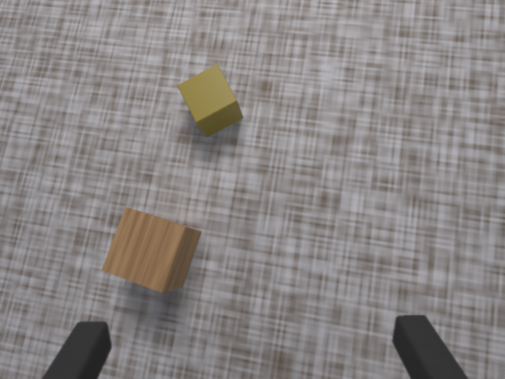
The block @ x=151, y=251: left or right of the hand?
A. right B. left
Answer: B
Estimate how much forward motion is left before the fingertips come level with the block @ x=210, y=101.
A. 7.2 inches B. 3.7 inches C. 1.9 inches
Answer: A
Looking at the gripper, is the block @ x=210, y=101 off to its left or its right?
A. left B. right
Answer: A
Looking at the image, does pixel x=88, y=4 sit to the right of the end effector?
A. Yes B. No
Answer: B
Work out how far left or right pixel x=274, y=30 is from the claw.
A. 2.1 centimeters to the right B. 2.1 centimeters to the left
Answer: A
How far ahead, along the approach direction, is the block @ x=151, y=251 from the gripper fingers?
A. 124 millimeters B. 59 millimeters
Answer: A
